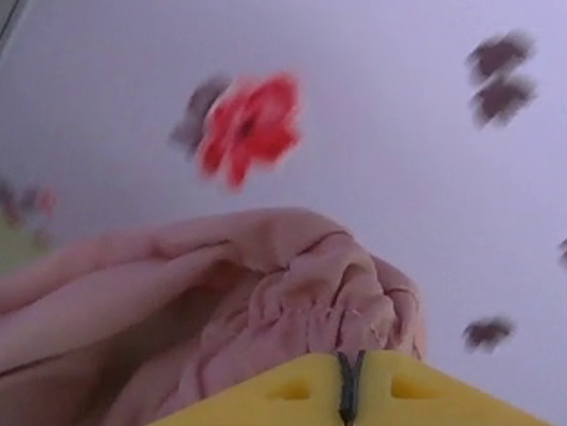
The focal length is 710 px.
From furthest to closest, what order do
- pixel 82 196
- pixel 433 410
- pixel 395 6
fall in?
pixel 82 196 → pixel 395 6 → pixel 433 410

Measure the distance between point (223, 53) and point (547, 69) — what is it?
0.231 m

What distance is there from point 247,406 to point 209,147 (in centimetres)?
50.1

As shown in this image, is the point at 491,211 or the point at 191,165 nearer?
the point at 491,211

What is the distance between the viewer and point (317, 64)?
503 millimetres

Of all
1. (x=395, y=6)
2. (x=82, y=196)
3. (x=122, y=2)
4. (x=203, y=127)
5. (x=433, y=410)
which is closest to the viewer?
(x=433, y=410)

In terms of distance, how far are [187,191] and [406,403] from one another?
53.3 centimetres

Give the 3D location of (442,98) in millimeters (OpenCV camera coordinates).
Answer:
(113, -81, 492)

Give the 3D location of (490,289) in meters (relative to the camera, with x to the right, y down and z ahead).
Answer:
(0.167, 0.061, 0.574)

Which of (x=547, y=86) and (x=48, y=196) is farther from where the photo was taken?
(x=48, y=196)

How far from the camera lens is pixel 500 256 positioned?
55.4 centimetres

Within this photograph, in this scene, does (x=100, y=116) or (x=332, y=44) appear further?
(x=100, y=116)

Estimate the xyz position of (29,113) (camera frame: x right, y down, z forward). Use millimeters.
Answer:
(-209, -83, 600)

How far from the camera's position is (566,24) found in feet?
1.438

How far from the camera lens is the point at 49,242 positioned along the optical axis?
2.230ft

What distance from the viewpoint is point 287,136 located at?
54.5 cm

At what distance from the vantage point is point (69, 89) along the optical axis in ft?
1.887

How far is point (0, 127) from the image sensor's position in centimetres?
61.7

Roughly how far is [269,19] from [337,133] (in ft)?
0.328

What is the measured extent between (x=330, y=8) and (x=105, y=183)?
0.851 ft

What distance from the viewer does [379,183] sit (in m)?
0.547

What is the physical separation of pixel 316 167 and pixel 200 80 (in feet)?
0.363

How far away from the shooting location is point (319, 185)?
22.15 inches
